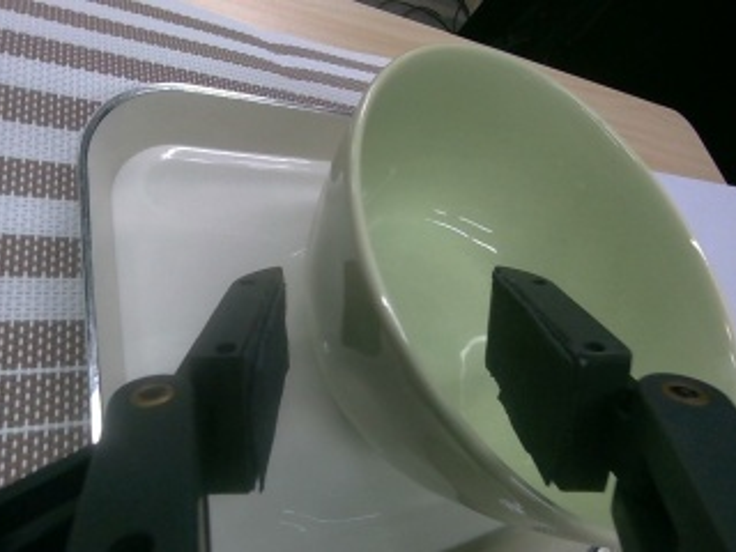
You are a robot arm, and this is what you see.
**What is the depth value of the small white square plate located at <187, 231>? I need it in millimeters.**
139 millimeters.

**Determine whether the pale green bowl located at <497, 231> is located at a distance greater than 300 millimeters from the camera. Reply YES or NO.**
NO.

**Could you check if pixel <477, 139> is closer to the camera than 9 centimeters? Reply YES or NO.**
NO.

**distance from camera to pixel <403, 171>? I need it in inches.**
6 inches.

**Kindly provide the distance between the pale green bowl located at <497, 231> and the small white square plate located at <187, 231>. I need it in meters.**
0.10 meters.

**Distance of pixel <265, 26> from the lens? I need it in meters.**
0.22 meters.

